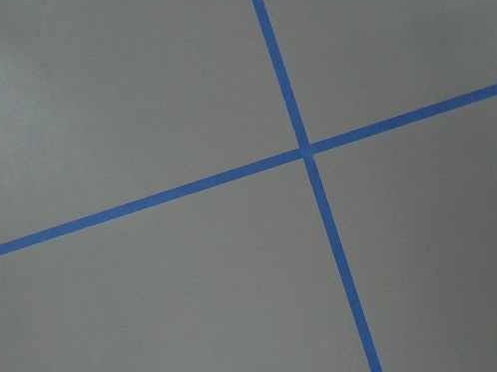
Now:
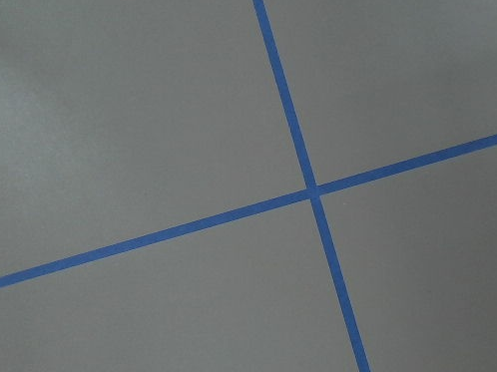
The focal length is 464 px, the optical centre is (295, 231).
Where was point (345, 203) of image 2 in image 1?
[340, 162]
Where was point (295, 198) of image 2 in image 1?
[288, 158]
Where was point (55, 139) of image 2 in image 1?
[34, 103]
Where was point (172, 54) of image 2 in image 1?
[153, 10]
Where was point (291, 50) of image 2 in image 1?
[279, 2]
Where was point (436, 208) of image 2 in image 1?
[433, 164]
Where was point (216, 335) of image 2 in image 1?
[211, 301]
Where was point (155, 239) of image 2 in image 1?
[144, 205]
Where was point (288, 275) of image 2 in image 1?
[283, 238]
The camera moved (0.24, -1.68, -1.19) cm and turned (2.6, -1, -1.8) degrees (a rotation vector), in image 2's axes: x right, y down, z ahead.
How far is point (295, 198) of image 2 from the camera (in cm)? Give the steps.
Match in image 1: (288, 158)
Lens distortion: small
Corrected for the turn = (288, 158) rotated by (-2.6, 1, 1.8) degrees = (298, 179)
Parallax in y = 179 - 198 = -19 px
Pixels from centre = 179 - 231 = -52 px
Depth = (focal length * move down - pixels from centre * move ahead) / parallax = (464 * (-1.68) - (-52) * (-1.19)) / (-19) = (-779.52 - 61.88) / (-19) = -841.4 / (-19) = 44.3 cm
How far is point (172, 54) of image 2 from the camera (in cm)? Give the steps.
Match in image 1: (153, 10)
Lens distortion: small
Corrected for the turn = (153, 10) rotated by (-2.6, 1, 1.8) degrees = (171, 32)
Parallax in y = 32 - 54 = -22 px
Pixels from centre = 32 - 231 = -199 px
Depth = (focal length * move down - pixels from centre * move ahead) / parallax = (464 * (-1.68) - (-199) * (-1.19)) / (-22) = (-779.52 - 236.81) / (-22) = -1016.33 / (-22) = 46.2 cm
